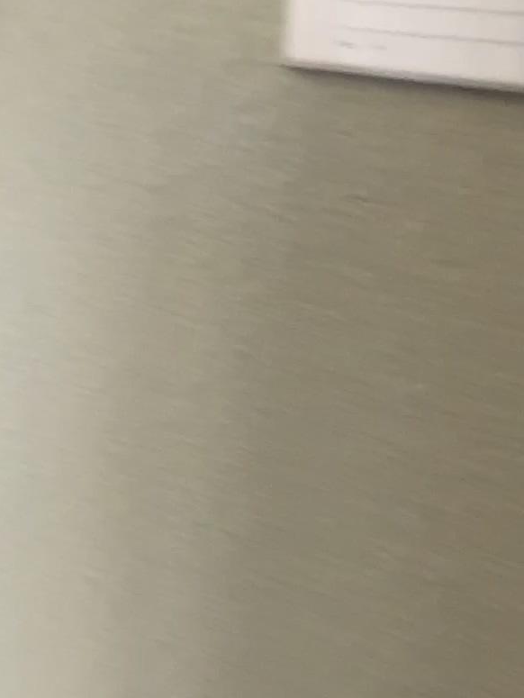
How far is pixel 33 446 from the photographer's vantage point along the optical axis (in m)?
0.89

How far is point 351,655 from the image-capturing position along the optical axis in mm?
786

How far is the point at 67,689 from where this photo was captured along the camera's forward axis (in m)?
0.92

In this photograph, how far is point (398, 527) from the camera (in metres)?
0.75

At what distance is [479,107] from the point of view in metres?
0.68

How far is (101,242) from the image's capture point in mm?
828

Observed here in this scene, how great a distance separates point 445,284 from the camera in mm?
706

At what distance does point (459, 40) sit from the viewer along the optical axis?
26.5 inches

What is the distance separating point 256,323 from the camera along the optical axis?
2.55 feet

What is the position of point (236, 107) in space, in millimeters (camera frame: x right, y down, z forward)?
(-14, -127, 756)
